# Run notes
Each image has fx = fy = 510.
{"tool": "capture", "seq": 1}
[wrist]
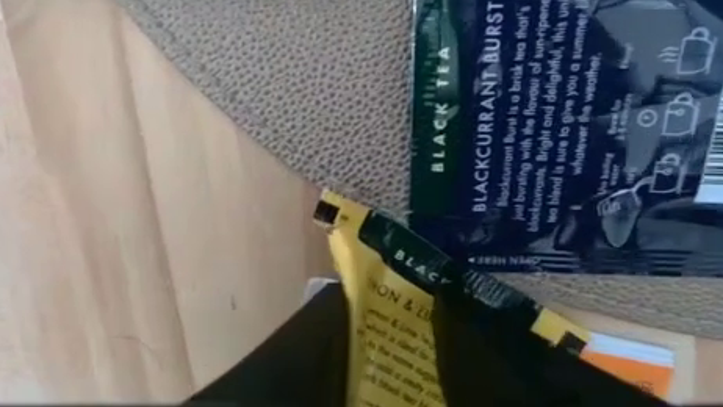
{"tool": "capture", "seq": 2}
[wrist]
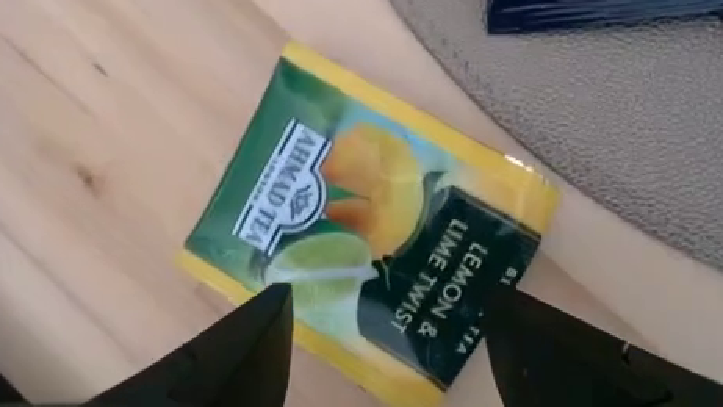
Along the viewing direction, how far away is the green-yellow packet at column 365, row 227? 4.8 inches
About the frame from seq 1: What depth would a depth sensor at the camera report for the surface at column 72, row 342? 4.5 inches
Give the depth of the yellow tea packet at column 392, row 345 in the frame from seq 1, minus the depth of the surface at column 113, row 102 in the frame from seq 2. -1.4 inches
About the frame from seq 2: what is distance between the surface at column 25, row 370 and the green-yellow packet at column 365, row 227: 4.4 inches
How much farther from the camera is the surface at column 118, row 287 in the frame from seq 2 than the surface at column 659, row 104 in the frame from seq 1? 1.9 inches
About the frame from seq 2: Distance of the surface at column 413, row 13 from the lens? 4.8 inches
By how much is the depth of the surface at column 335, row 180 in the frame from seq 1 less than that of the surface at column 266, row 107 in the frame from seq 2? 0.9 inches
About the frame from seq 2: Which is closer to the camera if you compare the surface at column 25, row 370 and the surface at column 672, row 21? The surface at column 672, row 21
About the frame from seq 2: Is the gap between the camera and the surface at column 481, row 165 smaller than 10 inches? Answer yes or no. Yes
